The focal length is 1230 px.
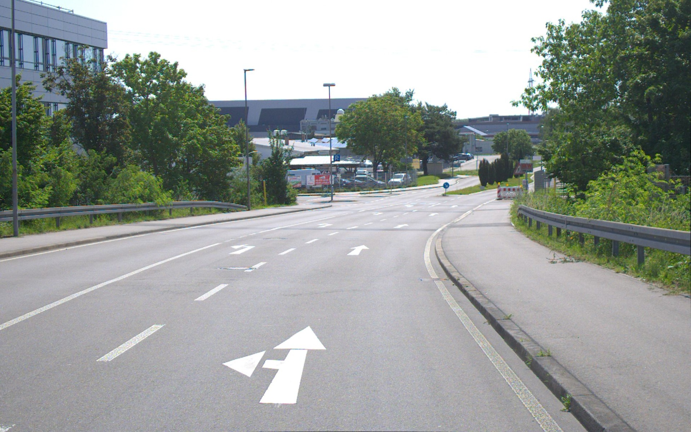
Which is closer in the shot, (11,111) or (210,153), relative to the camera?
(11,111)

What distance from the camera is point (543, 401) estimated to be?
28.9ft

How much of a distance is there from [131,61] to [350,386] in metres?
55.3

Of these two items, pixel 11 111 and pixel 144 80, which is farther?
pixel 144 80

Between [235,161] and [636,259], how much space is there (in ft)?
166

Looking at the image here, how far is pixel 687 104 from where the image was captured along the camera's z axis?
3260 cm

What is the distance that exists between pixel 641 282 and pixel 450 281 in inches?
141

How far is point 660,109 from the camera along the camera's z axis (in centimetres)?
3423

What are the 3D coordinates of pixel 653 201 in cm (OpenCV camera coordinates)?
(600, -19, 2385)

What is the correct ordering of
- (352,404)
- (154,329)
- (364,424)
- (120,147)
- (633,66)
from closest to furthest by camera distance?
(364,424) < (352,404) < (154,329) < (633,66) < (120,147)

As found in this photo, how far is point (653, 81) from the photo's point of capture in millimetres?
33421

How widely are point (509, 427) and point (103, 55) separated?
48.7 m

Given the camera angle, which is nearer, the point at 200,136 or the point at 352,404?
the point at 352,404

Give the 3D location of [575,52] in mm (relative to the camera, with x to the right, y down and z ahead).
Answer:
(7684, -5241, 40853)

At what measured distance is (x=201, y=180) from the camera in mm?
67121

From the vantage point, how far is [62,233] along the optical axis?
3486cm

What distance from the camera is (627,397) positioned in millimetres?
8372

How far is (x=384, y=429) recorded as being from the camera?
777cm

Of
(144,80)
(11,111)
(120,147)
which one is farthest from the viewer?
(144,80)

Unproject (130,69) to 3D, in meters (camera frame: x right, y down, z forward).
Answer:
(-10.88, -7.22, 62.94)

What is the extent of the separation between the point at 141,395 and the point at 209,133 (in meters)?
57.3

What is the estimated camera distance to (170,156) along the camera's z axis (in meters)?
65.5

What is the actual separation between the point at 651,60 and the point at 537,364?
24494mm
